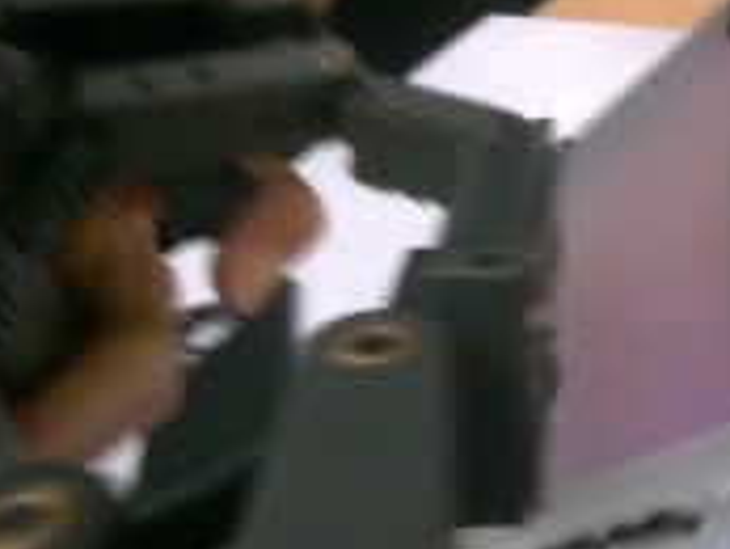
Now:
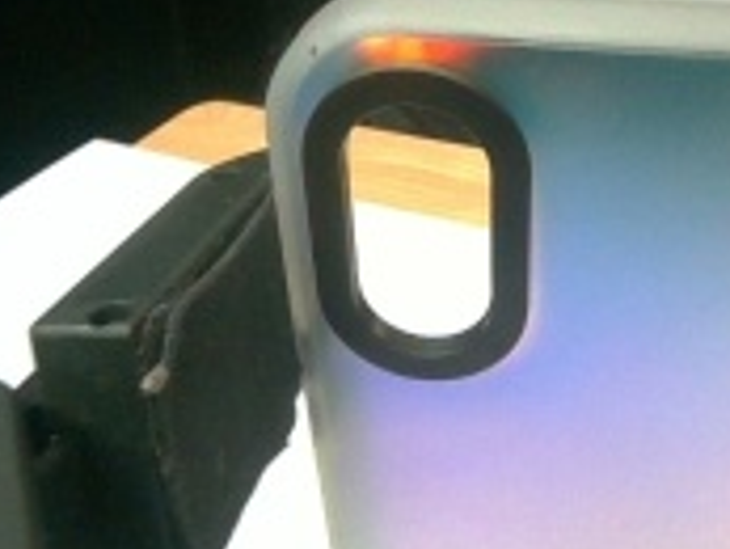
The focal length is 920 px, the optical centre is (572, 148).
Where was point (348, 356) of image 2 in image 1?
moved
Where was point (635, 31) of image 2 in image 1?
moved
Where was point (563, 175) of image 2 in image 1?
moved
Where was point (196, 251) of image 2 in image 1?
on the gripper
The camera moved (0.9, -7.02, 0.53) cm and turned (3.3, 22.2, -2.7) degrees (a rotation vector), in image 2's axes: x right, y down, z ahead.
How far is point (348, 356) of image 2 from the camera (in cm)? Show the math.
Same point in image 1: it moved, so can't triangulate
Depth by eye ~ 8.0 cm
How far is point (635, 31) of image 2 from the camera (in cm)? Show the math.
Same point in image 1: it moved, so can't triangulate
Depth by eye ~ 6.6 cm
